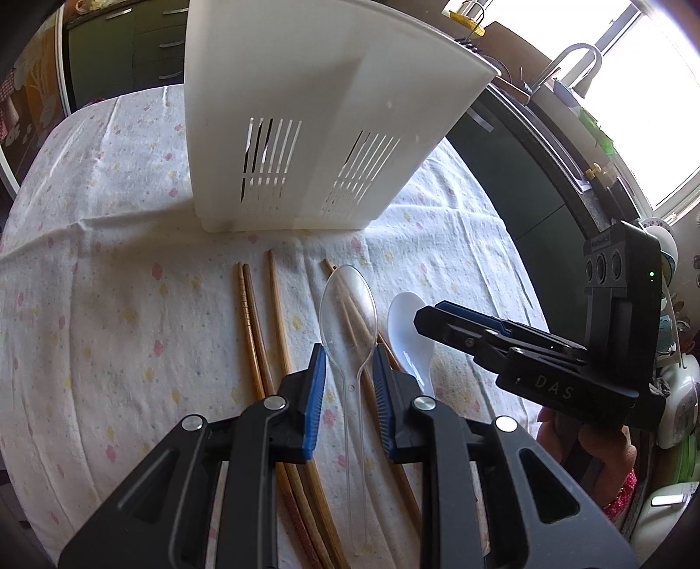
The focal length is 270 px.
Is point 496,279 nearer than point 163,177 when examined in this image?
No

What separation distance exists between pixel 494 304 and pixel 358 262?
0.15m

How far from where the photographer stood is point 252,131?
102 millimetres

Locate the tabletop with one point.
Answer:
(110, 307)

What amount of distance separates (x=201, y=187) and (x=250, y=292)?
0.07 meters

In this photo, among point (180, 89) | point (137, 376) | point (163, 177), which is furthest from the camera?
point (180, 89)

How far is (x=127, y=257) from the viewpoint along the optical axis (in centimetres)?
13.7

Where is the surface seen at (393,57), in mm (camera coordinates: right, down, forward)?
(18, -91, 77)

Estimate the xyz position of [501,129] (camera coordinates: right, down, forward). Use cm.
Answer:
(35.5, -36.4, 46.9)

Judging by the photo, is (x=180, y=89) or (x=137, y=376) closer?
(x=137, y=376)

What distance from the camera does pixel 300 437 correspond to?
0.225 ft

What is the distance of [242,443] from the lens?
0.06 m

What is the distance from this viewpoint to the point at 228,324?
0.15m

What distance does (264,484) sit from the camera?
0.159 ft

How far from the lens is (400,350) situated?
0.18 metres

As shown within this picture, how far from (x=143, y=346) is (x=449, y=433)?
162 millimetres

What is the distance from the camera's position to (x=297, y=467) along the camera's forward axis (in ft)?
0.42

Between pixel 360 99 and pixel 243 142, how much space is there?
0.187ft
